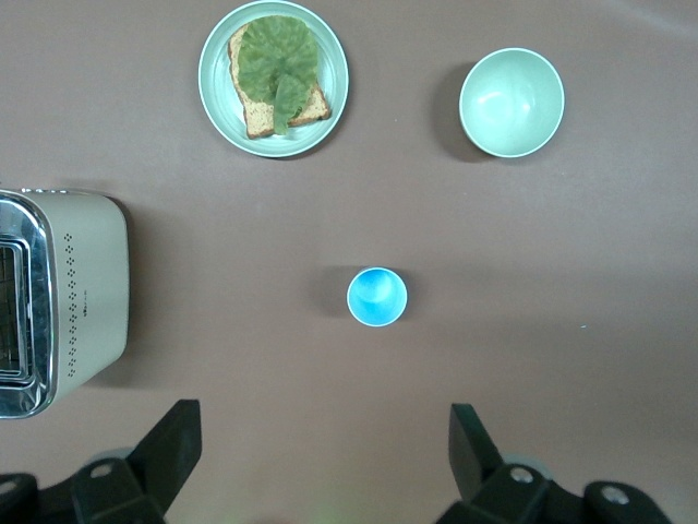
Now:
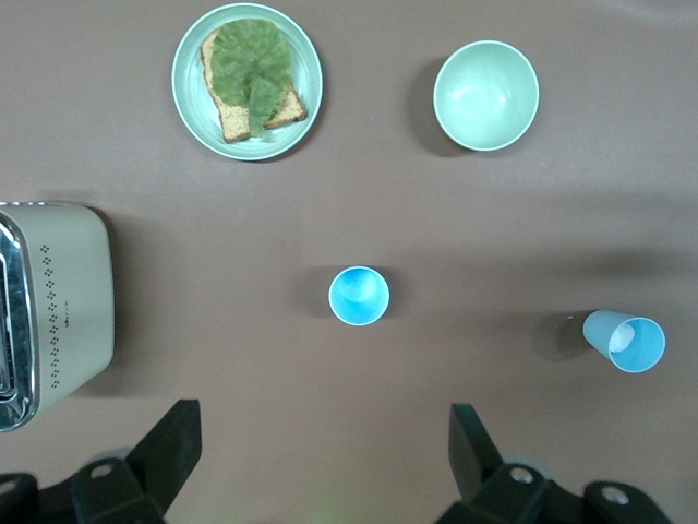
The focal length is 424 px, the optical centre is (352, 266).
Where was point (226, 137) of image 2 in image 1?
[249, 132]
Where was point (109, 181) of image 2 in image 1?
[130, 172]
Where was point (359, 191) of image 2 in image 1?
[379, 192]
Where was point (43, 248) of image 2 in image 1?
[66, 236]
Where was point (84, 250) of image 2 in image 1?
[104, 240]
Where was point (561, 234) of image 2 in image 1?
[577, 243]
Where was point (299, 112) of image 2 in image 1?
[323, 111]
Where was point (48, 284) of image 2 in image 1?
[69, 272]
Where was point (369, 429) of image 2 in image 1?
[377, 430]
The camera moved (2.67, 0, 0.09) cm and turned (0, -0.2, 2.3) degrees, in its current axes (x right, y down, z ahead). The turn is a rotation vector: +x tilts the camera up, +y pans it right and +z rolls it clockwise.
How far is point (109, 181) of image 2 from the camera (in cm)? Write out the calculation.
In image 1: (130, 172)
Lens distortion: small
Without the rotation = (130, 172) rotated by (0, 0.2, -2.3) degrees = (128, 181)
Disparity in x = 128 - 109 = 19 px
Pixels from centre = 128 - 352 = -224 px
Depth = (focal length * move right - pixels from centre * move ahead) / disparity = (424 * 2.67 - (-224) * 0.09) / 19 = (1132.08 - (-20.16)) / 19 = 1152.24 / 19 = 60.6 cm
